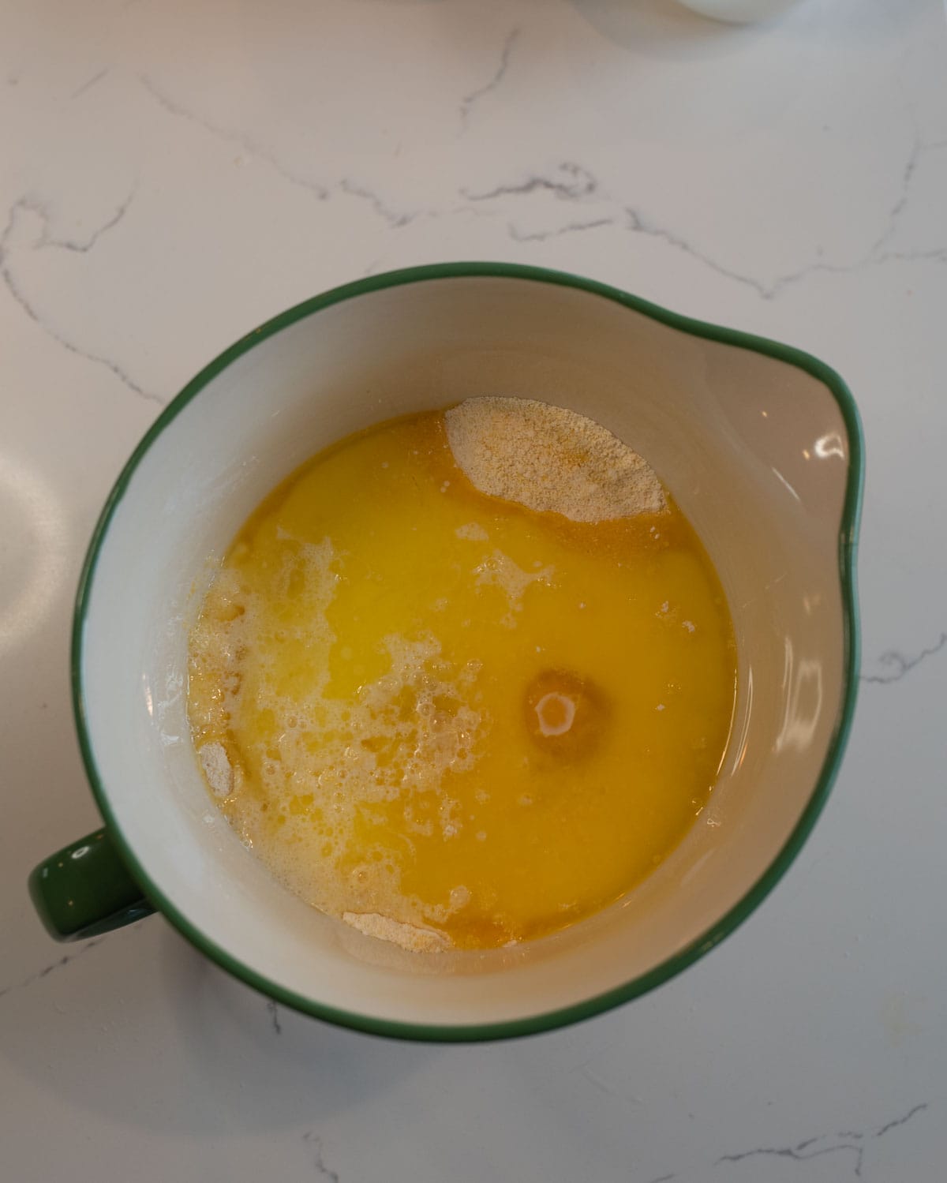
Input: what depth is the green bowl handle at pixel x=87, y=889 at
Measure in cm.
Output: 37.0 centimetres
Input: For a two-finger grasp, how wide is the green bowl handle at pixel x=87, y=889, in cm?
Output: 3.0 centimetres
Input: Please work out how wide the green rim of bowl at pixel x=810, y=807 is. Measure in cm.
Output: 20.9 centimetres
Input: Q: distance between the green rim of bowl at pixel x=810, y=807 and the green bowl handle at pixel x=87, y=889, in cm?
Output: 19.6 centimetres
